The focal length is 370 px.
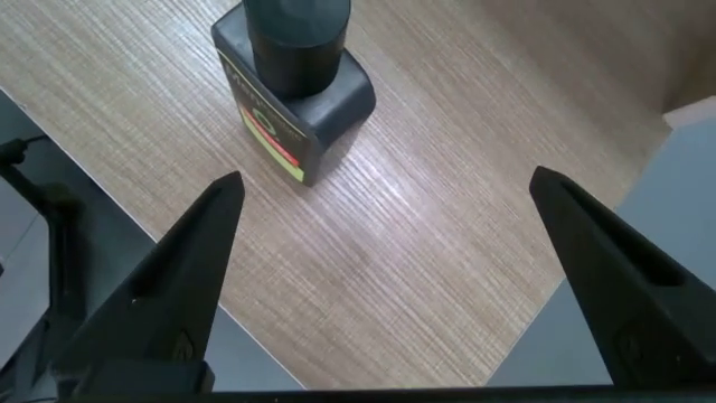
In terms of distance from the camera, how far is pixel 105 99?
219 millimetres

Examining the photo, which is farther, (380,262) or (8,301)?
(8,301)

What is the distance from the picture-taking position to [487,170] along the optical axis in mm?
256

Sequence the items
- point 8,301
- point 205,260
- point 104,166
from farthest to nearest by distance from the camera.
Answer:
point 8,301 > point 104,166 > point 205,260

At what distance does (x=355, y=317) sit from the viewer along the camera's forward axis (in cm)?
22.9

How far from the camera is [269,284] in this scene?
22.3 centimetres

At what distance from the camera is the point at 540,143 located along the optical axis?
267 millimetres

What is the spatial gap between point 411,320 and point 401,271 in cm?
3.2

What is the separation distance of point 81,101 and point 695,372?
0.287 meters

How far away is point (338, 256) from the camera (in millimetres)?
232

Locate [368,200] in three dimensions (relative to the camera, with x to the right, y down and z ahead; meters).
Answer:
(0.007, 0.001, 0.239)

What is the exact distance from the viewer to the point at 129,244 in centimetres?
86.7

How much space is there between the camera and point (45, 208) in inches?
26.50

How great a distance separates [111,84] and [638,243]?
0.882 ft

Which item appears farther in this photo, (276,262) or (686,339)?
(276,262)

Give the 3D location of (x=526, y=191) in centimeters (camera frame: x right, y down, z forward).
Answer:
(12.0, -0.5, 26.0)

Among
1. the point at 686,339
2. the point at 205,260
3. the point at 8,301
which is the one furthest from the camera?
the point at 8,301

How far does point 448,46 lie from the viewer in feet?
0.858

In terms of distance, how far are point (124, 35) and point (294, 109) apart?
167mm

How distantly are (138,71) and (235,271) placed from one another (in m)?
0.139

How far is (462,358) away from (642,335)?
181mm

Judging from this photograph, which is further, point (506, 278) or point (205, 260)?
point (506, 278)

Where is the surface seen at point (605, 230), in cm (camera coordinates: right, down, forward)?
(6.1, 0.8, 9.0)
